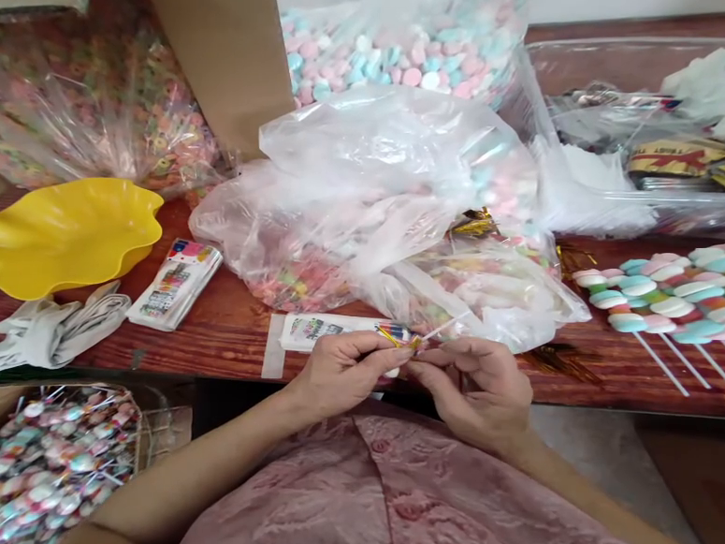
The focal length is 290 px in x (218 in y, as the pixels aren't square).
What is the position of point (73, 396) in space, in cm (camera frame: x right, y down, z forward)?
(-68.1, 38.9, 56.1)

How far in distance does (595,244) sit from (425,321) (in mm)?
304

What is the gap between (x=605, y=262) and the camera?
1.550 ft

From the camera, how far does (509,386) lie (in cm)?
23.5

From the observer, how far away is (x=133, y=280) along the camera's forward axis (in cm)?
38.0

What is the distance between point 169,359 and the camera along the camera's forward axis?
1.055 ft

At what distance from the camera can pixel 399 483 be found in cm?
19.6

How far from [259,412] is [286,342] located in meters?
0.123

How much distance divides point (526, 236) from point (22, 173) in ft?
2.549

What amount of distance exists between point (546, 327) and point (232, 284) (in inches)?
14.48

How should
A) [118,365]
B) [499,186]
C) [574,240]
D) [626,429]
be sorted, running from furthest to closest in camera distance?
[626,429] > [574,240] > [499,186] > [118,365]

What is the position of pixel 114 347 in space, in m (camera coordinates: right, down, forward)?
(-0.322, 0.130, 0.322)

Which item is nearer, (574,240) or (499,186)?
(499,186)

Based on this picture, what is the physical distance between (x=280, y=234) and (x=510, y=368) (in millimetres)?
267

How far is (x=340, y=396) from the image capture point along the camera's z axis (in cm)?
22.7

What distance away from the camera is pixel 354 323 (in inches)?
14.41

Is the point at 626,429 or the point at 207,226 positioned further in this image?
the point at 626,429

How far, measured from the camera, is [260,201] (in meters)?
0.311

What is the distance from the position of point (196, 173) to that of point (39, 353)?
0.383 metres

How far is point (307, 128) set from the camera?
0.322m

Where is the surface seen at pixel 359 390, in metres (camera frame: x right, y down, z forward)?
(-0.004, 0.124, 0.233)

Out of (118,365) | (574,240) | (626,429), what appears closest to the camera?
(118,365)
